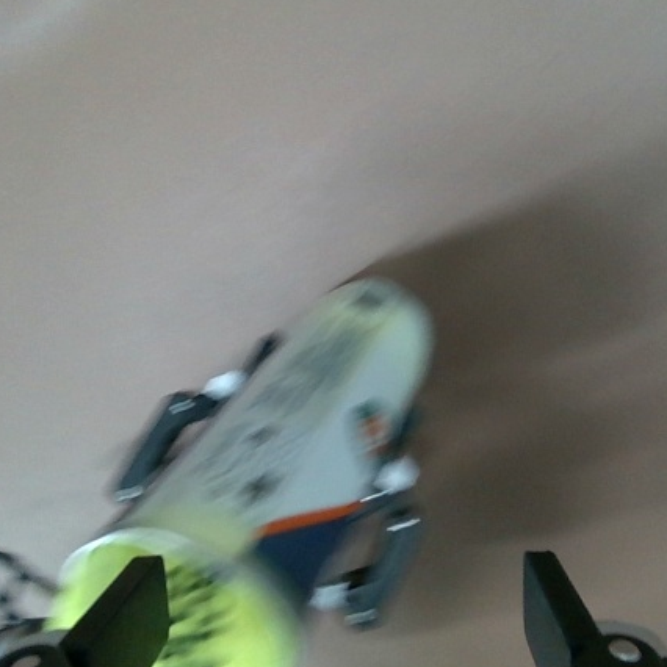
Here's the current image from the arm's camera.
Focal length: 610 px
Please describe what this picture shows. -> A blurry, pale rounded cylinder with a bright yellow-green end and jointed dark parts on either side sits against a plain surface with a shadow beside it.
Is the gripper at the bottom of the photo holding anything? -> No, its two dark fingers are apart and don't appear to be holding anything.
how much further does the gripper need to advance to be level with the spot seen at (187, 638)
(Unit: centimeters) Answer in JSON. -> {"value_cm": 0.5}
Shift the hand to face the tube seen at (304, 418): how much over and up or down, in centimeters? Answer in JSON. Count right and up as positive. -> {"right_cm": -1.8, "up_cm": 2.6}
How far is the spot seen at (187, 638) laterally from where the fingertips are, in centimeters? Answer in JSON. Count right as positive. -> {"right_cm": -4.6}
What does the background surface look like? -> A plain beige-grey surface
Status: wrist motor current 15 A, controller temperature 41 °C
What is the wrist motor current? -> 15 A
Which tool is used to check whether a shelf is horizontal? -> A spirit level
